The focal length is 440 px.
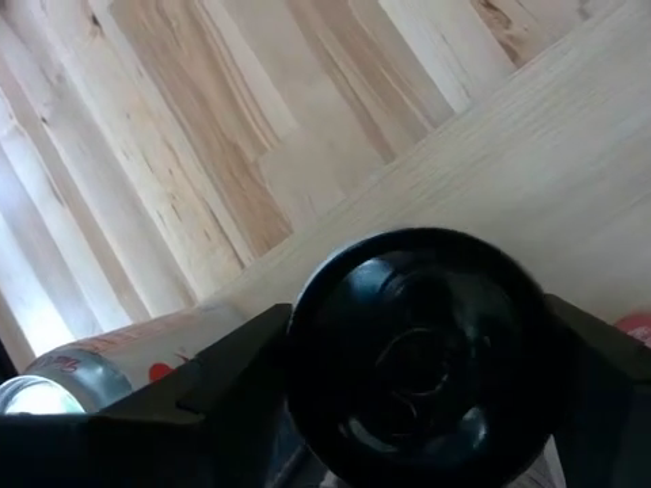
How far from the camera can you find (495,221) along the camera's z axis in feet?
0.732

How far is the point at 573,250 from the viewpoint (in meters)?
0.212

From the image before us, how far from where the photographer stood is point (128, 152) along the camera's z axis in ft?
1.121

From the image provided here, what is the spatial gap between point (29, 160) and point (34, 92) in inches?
2.15

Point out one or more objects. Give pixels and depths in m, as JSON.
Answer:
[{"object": "black can", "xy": [417, 344], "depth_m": 0.087}]

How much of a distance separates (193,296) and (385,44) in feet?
0.725

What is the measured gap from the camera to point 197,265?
1.075 ft

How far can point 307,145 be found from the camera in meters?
0.298

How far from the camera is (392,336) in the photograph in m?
0.087

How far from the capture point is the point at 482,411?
84 millimetres

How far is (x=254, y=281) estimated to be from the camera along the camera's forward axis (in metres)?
0.265

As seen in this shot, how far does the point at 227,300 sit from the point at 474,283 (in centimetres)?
20.6

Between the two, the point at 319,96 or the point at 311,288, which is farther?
the point at 319,96

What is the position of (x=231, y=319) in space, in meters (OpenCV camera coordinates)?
(-0.052, 0.042, 0.246)

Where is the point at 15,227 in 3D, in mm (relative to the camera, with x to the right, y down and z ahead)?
(-258, -14, 379)

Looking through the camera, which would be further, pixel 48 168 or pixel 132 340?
pixel 48 168

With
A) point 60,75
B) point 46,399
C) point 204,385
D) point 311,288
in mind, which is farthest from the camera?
point 60,75

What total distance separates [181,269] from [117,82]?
0.495ft
